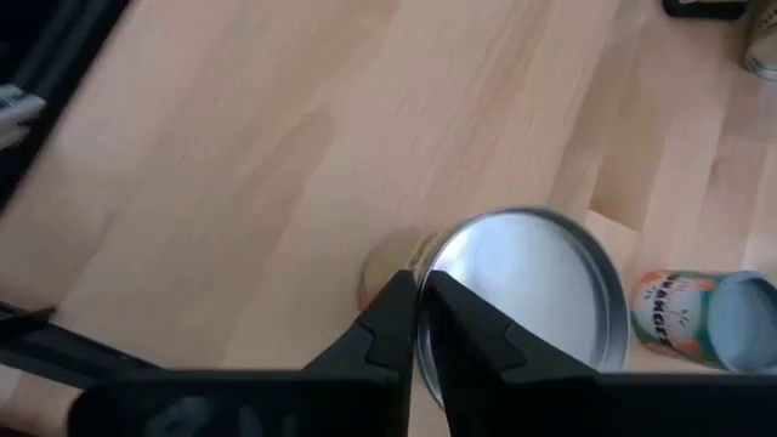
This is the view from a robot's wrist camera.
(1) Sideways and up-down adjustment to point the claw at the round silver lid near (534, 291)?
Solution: 3.5 cm right; 0.9 cm down
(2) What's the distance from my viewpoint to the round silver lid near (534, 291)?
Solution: approx. 12.2 cm
